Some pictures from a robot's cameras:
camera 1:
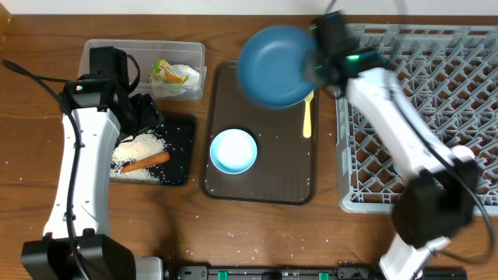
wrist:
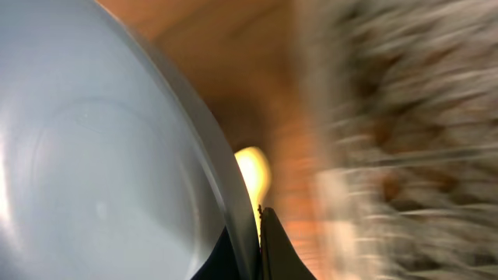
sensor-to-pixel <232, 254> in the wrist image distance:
0.065 m
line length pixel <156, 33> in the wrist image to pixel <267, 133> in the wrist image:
0.189 m
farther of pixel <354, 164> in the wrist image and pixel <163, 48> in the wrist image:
pixel <163, 48> in the wrist image
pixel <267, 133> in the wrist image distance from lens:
0.280 m
